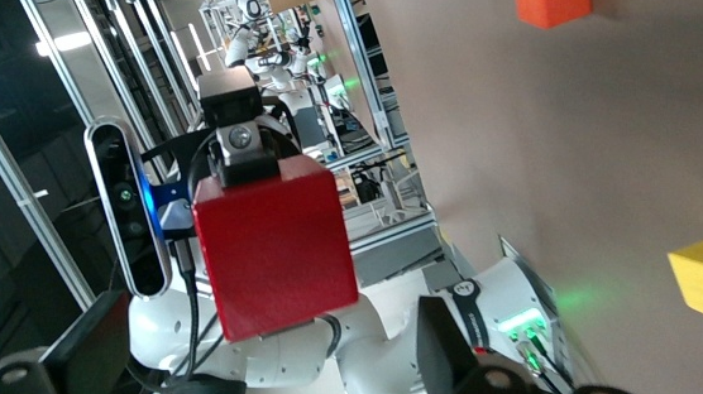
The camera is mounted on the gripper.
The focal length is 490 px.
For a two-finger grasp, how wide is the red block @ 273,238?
About 4.4 cm.
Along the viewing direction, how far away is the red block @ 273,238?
About 15.0 cm.
